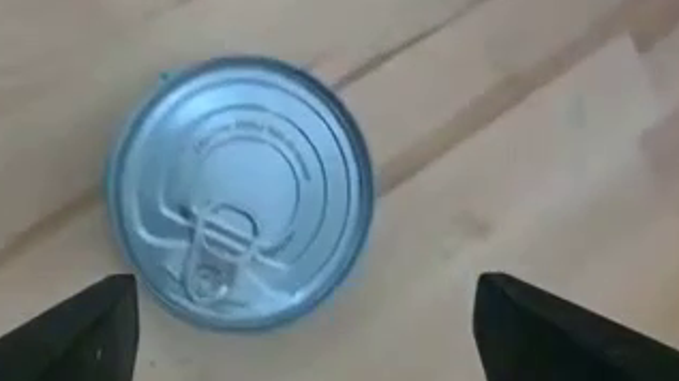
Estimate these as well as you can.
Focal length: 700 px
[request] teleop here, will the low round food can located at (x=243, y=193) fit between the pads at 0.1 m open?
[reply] Yes
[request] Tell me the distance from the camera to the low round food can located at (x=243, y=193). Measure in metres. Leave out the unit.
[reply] 0.216
